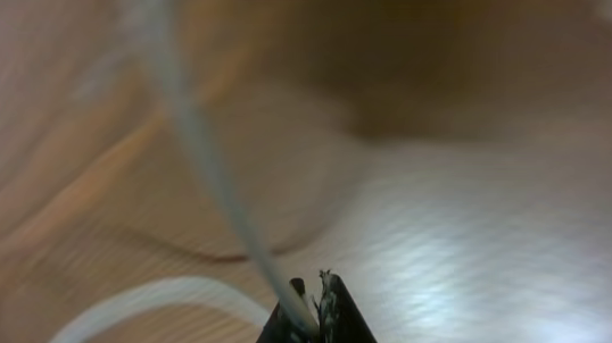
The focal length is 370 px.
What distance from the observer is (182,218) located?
0.175m

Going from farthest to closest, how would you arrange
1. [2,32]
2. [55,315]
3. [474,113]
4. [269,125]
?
[55,315], [2,32], [269,125], [474,113]

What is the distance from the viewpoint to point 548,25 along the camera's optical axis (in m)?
0.110

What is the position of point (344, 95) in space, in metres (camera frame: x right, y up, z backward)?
(0.014, 0.028, -0.136)

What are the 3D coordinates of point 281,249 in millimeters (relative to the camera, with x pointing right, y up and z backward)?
(-11, -34, -162)

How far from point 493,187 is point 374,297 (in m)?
0.065

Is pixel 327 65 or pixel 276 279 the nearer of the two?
pixel 327 65

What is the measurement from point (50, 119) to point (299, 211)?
137 mm

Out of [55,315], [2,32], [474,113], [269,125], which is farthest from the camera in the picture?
[55,315]

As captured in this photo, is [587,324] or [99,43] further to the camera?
[99,43]

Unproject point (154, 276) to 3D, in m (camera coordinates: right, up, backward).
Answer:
(-0.080, -0.056, -0.192)

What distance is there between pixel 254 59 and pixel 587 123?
11.4 cm

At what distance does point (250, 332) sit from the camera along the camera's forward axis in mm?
181

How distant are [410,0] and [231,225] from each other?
4.51 inches

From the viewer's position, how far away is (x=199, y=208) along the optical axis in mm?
170

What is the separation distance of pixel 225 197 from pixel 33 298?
17.1cm

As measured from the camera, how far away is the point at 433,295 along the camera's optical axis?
0.475 feet

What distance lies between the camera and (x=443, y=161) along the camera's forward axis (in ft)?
0.429

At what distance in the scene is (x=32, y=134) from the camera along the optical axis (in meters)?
0.192

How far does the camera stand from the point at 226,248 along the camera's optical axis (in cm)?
17.1

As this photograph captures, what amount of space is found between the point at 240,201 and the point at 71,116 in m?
0.097

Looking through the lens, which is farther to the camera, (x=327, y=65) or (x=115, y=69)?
(x=115, y=69)

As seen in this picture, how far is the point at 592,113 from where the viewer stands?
0.370ft
